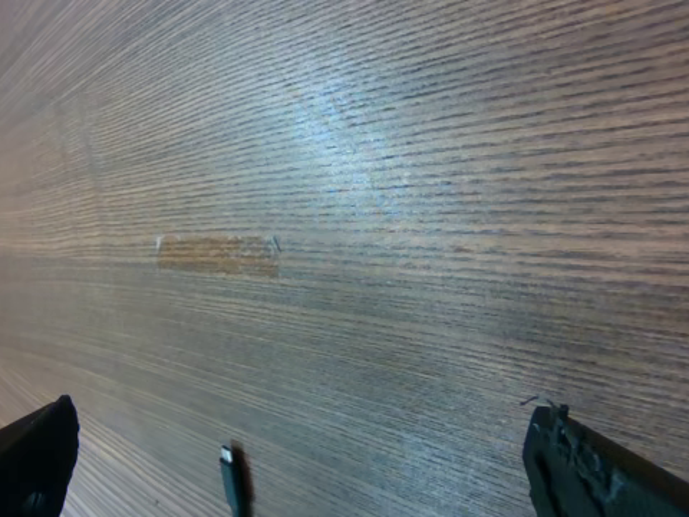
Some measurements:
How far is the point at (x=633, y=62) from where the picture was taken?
It's roughly 10.9 centimeters from the lens.

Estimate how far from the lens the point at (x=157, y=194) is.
It's 23.0 centimeters away.

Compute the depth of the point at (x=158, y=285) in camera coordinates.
The depth is 24.1 centimeters.

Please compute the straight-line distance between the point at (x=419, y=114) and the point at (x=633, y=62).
Around 5.2 centimeters.

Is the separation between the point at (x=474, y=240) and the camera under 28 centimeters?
yes

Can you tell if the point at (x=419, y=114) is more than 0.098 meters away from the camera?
yes

